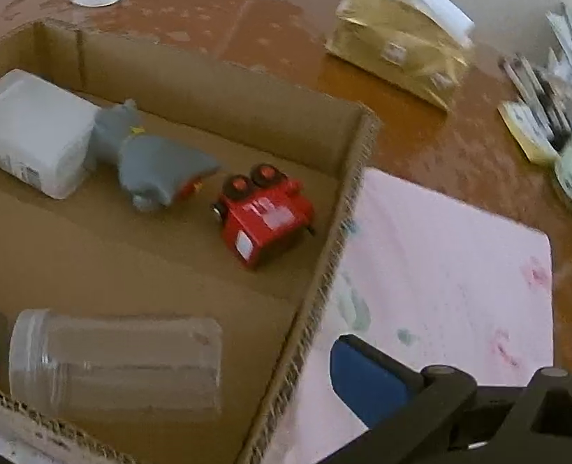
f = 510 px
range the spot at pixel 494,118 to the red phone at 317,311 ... not in view
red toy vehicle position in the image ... 263,219
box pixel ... 182,263
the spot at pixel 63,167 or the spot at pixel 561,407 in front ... the spot at pixel 561,407
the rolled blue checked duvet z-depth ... not in frame
